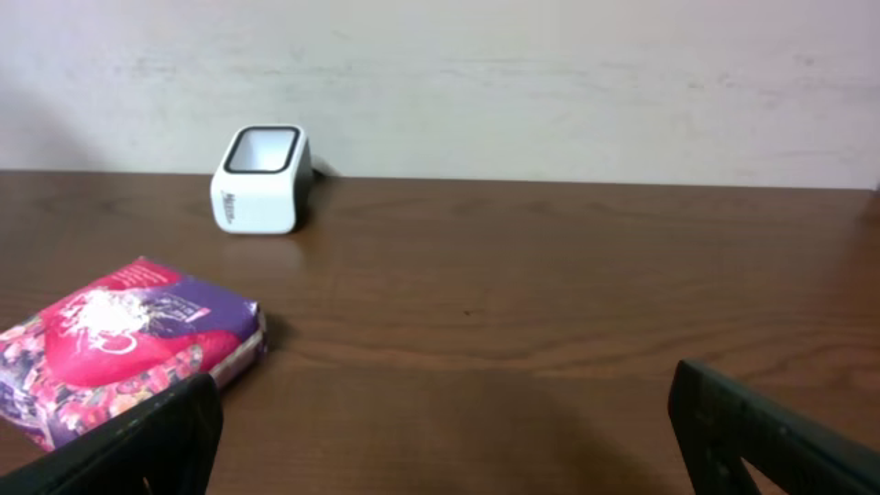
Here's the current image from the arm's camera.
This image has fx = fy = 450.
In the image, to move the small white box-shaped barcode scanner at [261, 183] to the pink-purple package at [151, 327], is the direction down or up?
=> Down
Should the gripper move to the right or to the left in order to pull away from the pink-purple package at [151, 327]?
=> Right
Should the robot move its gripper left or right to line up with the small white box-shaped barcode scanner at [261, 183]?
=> Left
